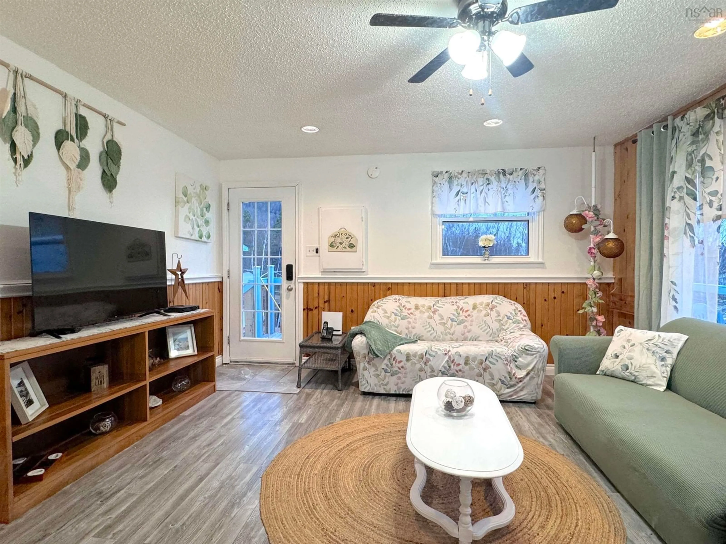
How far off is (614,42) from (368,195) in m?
2.46

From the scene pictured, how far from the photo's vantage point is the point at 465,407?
5.50 feet

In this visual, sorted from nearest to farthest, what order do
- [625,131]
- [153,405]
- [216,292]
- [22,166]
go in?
[22,166], [153,405], [625,131], [216,292]

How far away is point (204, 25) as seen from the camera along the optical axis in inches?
71.3

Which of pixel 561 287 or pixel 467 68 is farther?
pixel 561 287

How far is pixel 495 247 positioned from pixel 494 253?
0.06 m

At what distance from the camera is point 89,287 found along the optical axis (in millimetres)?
2107

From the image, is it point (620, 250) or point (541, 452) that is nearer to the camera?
point (541, 452)

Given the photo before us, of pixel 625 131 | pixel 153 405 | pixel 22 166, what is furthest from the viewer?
pixel 625 131

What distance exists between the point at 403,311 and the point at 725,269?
244 cm

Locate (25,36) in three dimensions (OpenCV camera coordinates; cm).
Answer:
(-187, -131, 192)

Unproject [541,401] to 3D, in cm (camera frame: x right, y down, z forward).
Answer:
(154, 112, 298)

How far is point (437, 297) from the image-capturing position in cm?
381

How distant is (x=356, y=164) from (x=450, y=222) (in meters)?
1.26

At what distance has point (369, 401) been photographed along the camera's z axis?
9.74 ft

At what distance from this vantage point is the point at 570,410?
7.30 ft

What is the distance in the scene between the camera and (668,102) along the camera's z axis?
8.59ft

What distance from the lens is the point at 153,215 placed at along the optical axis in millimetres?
3020

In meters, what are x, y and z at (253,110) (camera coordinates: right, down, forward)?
(-0.88, -1.31, 2.79)

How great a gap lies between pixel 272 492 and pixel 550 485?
1.44m

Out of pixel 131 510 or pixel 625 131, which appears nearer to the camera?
pixel 131 510

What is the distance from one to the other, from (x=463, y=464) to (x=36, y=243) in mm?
2347

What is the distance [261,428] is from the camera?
97.3 inches
